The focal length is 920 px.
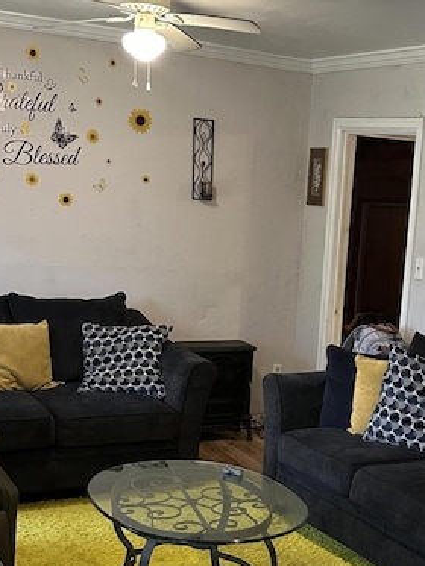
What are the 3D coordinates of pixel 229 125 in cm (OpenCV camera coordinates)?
(12, -97, 593)

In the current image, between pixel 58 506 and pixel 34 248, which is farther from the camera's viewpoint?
pixel 34 248

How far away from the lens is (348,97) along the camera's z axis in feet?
19.1

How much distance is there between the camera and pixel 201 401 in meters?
4.76

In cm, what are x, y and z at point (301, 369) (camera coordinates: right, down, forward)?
(60, 59, 616)

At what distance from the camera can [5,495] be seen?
3.24 metres

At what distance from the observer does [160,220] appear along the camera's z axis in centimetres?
580

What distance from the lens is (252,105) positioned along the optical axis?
6.00 meters

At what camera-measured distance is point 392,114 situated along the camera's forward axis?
5396 millimetres

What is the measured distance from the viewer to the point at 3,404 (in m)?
4.44

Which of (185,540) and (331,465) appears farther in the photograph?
(331,465)

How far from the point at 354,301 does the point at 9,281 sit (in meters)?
2.59

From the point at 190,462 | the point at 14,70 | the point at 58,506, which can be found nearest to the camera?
the point at 190,462

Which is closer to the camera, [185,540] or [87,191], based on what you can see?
[185,540]

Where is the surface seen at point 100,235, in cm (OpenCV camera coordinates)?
(-66, -27, 565)

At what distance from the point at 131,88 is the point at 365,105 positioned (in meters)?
1.39

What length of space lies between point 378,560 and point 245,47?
3261mm

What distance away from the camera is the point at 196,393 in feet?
15.5

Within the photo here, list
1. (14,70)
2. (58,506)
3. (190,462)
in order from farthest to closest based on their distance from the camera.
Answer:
(14,70)
(58,506)
(190,462)

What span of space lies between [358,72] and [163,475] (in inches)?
123

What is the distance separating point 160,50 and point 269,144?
2.08m

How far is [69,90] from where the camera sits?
216 inches

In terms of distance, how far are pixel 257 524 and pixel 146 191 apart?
3.07 m
